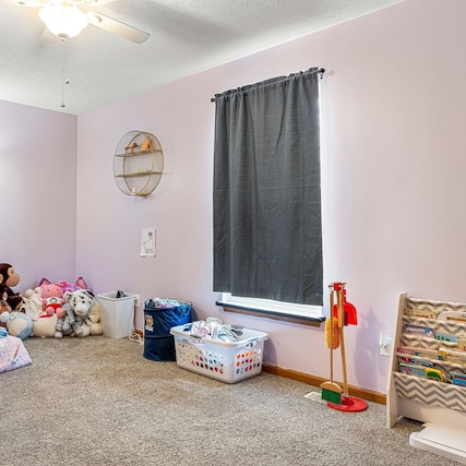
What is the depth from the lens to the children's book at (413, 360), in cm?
227.3
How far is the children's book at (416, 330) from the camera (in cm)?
234.1
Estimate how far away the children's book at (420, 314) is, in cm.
236.9
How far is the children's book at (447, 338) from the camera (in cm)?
225.6
